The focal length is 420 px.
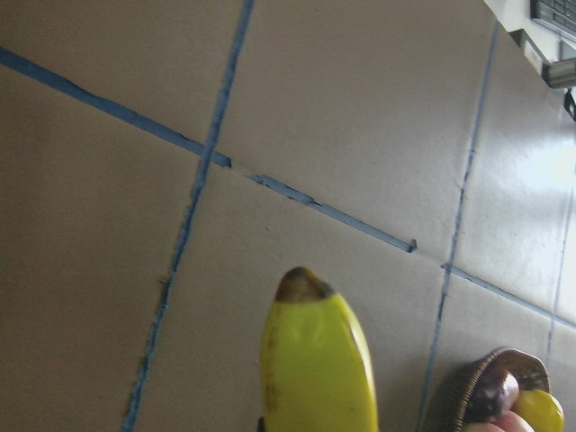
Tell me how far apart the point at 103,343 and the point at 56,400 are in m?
0.047

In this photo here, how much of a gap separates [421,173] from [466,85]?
0.167 m

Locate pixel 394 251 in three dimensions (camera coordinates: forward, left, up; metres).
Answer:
(0.516, -0.131, -0.041)

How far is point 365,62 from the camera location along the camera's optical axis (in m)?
0.471

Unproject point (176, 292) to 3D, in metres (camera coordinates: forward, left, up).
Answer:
(0.344, 0.092, -0.061)

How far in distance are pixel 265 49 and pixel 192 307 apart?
0.242 m

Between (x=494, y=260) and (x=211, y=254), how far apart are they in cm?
50.7

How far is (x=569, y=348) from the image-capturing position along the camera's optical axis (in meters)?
0.892

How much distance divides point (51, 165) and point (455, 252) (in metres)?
0.520

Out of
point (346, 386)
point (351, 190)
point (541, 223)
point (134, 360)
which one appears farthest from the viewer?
point (541, 223)

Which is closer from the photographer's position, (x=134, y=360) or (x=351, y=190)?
(x=134, y=360)

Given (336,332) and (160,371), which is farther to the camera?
(160,371)

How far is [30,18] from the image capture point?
273 mm

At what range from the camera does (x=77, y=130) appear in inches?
11.59

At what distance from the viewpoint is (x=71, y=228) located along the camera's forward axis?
29.5cm

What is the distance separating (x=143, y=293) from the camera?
32.8 centimetres

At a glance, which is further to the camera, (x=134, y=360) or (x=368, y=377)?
(x=134, y=360)

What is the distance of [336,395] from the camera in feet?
0.467

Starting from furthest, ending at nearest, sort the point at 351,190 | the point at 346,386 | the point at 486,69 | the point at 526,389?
the point at 526,389
the point at 486,69
the point at 351,190
the point at 346,386

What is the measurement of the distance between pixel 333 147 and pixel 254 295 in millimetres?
177

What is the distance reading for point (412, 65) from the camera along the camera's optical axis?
1.720 ft

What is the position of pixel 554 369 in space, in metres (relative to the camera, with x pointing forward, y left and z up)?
(0.845, -0.541, -0.307)

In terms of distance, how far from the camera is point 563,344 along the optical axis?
0.873m
